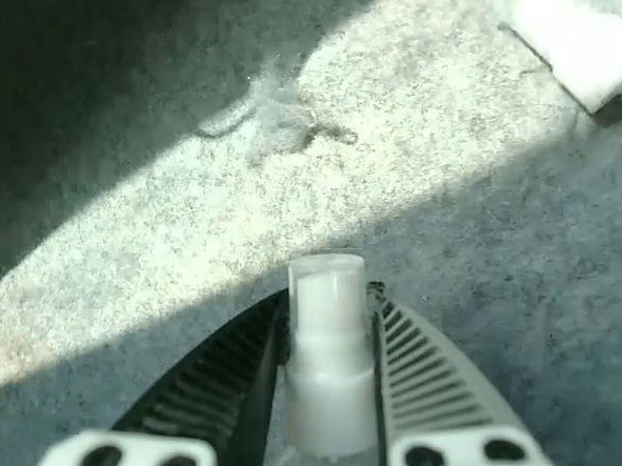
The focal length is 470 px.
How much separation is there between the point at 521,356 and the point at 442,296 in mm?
33

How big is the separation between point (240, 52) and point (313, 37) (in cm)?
3.1

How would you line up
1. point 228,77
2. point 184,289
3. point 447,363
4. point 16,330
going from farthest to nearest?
point 16,330, point 184,289, point 228,77, point 447,363

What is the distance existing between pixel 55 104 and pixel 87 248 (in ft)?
0.229

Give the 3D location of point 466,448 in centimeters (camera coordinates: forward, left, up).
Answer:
(7.4, -2.4, -3.4)

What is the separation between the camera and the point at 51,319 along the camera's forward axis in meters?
0.245

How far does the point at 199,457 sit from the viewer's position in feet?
0.244

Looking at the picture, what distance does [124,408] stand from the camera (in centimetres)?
23.5

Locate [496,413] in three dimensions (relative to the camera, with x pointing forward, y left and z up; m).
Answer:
(0.084, -0.033, -0.032)

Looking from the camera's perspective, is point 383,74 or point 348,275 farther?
point 383,74

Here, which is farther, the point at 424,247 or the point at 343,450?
the point at 424,247

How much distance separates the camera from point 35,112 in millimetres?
231

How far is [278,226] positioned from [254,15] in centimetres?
8.3

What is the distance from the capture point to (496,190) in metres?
0.163

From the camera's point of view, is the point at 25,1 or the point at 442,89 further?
the point at 25,1

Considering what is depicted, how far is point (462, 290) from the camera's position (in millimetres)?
170

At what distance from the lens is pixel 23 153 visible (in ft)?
0.778

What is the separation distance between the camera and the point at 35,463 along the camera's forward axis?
0.864 ft

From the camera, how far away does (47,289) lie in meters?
0.243

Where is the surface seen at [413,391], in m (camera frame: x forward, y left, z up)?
(0.094, -0.020, -0.031)

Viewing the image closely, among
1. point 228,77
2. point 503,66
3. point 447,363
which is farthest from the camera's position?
point 228,77

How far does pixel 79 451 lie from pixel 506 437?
6.8cm

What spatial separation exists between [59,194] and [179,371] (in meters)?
0.170
